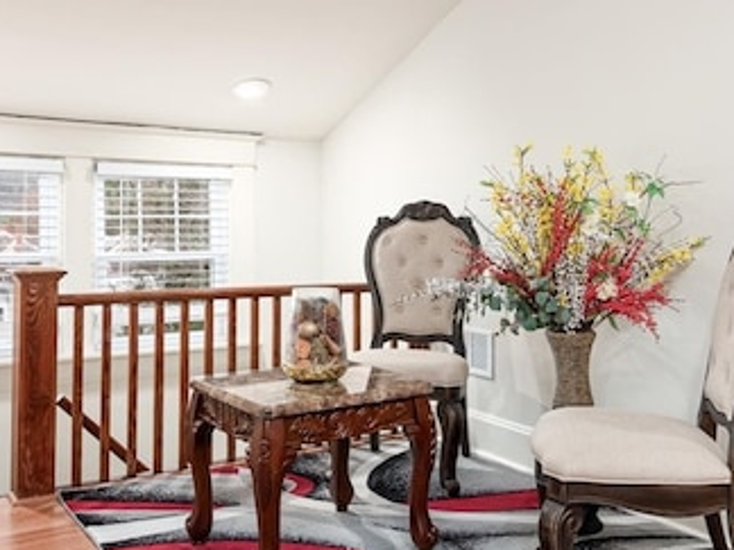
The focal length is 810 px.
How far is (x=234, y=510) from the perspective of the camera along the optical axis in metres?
3.12

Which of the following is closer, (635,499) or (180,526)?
(635,499)

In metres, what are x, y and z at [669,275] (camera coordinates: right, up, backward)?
(1.13, 0.00, -2.97)

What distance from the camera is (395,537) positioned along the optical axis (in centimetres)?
282

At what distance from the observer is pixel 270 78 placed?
4.54 metres

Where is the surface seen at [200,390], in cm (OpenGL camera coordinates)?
(-54, -38, -269)

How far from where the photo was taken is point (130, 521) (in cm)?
303

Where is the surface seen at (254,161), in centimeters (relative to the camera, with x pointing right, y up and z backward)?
(-71, 73, -527)

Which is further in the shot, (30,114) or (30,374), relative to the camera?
(30,114)

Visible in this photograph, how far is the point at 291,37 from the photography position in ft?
13.6

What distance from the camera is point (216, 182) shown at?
5.25 m

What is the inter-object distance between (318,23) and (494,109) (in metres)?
0.99

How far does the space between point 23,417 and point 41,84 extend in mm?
1850

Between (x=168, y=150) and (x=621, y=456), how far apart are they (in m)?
3.68

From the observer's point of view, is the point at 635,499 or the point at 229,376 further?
the point at 229,376

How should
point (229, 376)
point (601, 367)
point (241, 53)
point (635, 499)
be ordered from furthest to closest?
point (241, 53) → point (601, 367) → point (229, 376) → point (635, 499)

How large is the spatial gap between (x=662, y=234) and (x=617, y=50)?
0.79 meters

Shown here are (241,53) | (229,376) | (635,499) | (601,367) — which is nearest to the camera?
(635,499)

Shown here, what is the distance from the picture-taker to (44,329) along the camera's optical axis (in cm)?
335

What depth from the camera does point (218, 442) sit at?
16.6 feet

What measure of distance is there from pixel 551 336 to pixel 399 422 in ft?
2.20

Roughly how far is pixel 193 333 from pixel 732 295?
357 centimetres

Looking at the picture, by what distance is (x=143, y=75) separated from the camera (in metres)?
4.33
